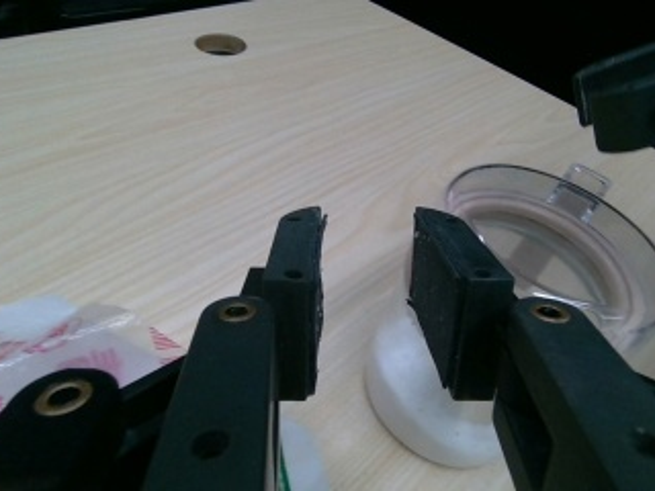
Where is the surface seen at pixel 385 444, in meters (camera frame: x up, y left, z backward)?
(-0.088, -0.026, -0.194)

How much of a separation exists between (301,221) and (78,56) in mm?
382

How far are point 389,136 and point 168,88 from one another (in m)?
0.19

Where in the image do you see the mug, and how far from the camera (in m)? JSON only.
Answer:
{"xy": [568, 240], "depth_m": 0.169}

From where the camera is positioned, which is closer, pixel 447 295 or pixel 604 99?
pixel 447 295

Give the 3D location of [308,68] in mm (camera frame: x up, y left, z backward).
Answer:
(170, 18, -427)

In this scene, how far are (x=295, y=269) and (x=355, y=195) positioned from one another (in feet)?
0.75

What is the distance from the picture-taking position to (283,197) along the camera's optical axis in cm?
29.6

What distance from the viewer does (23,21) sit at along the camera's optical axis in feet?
5.41

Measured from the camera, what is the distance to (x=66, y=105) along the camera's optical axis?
33.3cm

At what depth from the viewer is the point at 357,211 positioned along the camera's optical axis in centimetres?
29.6

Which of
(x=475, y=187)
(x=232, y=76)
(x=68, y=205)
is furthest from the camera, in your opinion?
(x=232, y=76)

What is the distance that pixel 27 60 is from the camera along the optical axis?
370mm

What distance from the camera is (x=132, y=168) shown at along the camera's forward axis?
11.61 inches

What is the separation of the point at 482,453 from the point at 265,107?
0.974ft

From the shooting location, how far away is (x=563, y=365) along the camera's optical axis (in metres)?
0.06

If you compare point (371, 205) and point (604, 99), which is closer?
point (604, 99)

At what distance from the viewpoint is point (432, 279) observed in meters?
0.09
